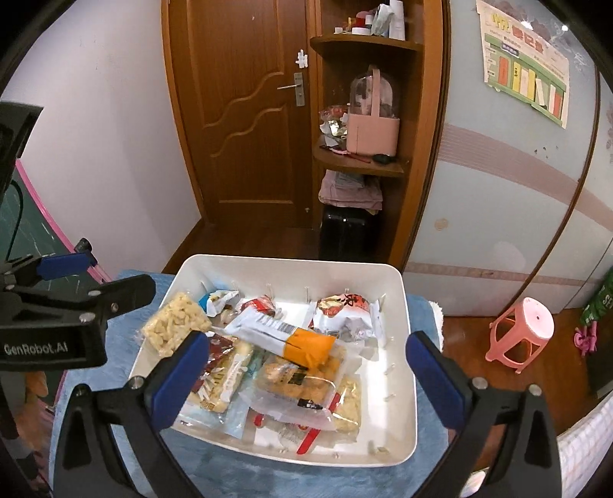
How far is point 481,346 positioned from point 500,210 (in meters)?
0.737

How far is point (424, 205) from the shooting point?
664mm

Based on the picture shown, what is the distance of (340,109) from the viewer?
0.925 meters

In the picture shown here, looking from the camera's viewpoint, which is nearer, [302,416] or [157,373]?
[157,373]

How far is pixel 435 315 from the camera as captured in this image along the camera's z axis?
0.352 metres

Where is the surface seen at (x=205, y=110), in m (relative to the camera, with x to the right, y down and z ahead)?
(-0.606, -0.911, 1.080)

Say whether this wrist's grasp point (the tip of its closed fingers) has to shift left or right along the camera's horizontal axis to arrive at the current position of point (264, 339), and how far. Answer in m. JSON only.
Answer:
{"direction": "left", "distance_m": 0.050}

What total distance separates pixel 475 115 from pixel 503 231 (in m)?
0.470

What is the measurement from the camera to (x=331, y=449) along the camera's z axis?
214mm

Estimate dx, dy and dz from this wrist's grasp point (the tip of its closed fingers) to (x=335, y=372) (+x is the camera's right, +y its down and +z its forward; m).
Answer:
(0.029, 0.078, 0.100)

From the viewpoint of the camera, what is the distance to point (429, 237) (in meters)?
0.753

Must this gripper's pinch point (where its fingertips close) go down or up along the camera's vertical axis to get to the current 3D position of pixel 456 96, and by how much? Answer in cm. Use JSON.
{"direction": "up", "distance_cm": 47.8}

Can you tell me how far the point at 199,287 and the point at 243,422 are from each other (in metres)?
0.234

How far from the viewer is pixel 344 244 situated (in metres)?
1.094

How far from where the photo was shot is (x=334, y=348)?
10.09 inches

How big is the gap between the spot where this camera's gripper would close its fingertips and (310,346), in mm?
123

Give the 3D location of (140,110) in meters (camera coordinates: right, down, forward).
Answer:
(-0.890, -0.820, 0.806)

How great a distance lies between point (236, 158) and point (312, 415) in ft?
4.717

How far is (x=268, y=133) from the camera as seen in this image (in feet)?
3.844

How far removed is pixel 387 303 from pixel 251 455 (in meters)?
0.281

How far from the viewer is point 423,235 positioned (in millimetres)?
751

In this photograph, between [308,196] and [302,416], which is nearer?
[302,416]

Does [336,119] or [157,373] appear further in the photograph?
[336,119]

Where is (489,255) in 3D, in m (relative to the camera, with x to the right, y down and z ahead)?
(0.750, -0.036, 0.748)

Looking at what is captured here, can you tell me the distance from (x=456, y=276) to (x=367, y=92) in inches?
31.58

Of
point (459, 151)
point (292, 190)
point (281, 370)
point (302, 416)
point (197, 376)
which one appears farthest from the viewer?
point (292, 190)

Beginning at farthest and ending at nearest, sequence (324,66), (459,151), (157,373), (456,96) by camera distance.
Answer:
(324,66)
(459,151)
(456,96)
(157,373)
